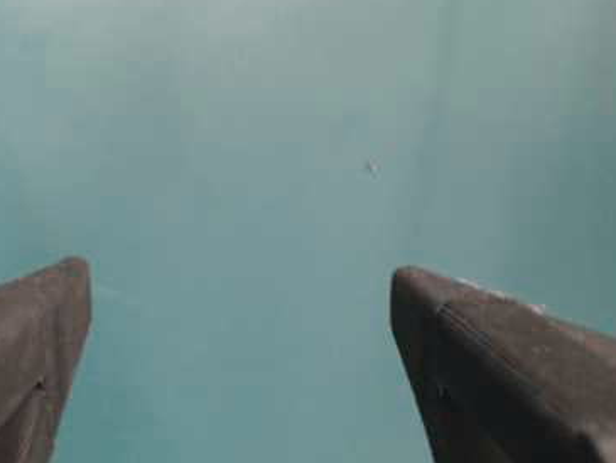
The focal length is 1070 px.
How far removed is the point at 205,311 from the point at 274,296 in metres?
0.02

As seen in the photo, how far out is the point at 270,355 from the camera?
267 mm

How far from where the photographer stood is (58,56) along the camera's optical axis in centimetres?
29.4

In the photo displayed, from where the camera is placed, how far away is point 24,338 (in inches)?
5.16

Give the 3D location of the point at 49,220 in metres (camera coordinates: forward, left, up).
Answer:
(0.274, 0.067, 0.003)

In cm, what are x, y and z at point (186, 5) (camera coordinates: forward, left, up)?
(30.6, 3.5, 6.4)

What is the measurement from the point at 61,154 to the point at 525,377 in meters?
0.20

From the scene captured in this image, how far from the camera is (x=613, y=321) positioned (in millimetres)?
280

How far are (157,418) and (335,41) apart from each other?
0.389ft

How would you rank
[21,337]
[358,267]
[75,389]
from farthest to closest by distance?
[358,267], [75,389], [21,337]

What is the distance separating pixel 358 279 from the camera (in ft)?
0.91

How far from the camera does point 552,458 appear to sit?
0.331 ft

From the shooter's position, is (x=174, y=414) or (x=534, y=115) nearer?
(x=174, y=414)

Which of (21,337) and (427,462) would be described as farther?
(427,462)

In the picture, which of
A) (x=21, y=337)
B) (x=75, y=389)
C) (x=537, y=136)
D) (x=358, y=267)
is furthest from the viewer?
(x=537, y=136)

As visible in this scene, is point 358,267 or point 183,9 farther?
point 183,9

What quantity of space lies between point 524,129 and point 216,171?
85mm

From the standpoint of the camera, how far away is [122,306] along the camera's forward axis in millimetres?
267

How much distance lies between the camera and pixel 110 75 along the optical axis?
294mm

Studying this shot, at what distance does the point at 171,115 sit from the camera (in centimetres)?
29.1

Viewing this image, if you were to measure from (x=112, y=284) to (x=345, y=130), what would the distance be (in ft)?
0.25

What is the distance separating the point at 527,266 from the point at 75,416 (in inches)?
4.79

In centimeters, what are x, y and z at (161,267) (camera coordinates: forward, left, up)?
(27.3, 3.7, -0.9)
